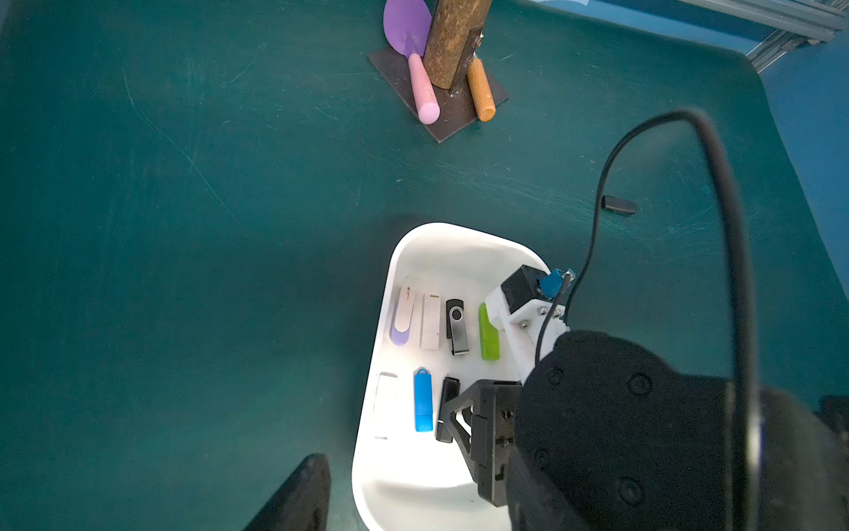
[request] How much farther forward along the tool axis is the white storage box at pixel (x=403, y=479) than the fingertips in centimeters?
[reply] 10.2 cm.
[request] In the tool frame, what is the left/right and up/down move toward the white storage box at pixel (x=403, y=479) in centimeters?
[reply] 1.5 cm left and 18.6 cm down.
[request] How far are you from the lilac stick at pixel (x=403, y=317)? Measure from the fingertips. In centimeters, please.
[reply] 20.5 cm.
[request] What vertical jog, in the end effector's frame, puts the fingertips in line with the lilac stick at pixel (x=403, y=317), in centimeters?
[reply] 8.0 cm down.
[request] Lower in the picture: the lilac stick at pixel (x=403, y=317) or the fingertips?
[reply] The fingertips.
